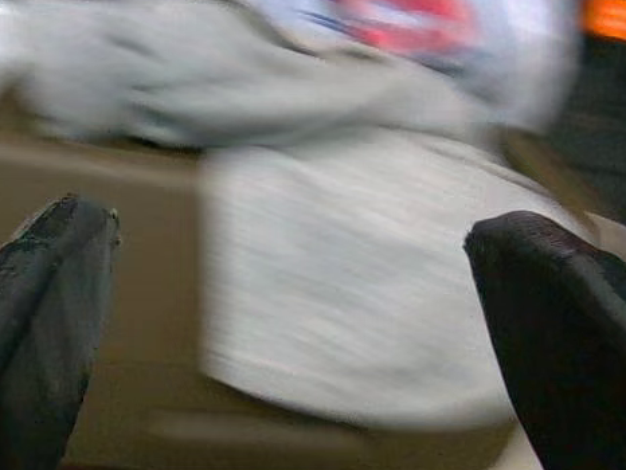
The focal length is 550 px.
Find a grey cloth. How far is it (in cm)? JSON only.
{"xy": [352, 173], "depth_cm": 25.2}
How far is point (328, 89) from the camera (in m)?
0.26
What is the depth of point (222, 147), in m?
0.26
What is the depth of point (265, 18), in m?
0.27
